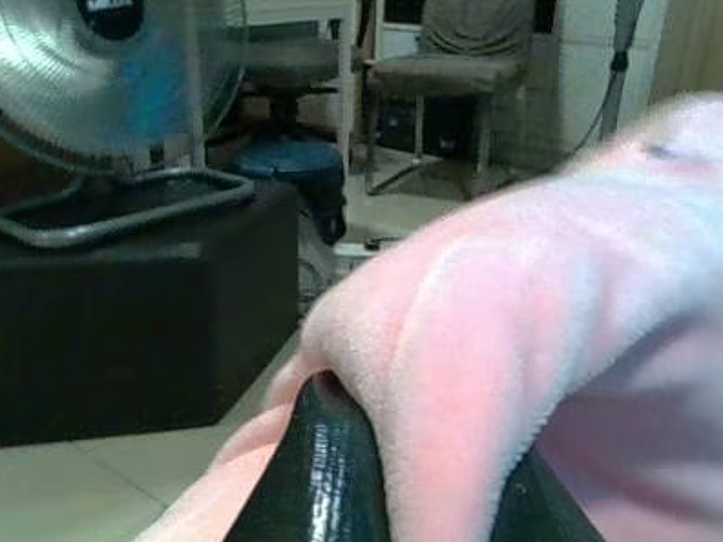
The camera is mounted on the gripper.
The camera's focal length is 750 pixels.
The distance between the lens and the point at (526, 435) is 2.7 inches.
The distance between the lens and the point at (81, 493) is 37.7 inches.
The distance between the lens and the point at (199, 95) is 42.8 inches.
The distance between the lens and the point at (192, 177) is 49.2 inches.
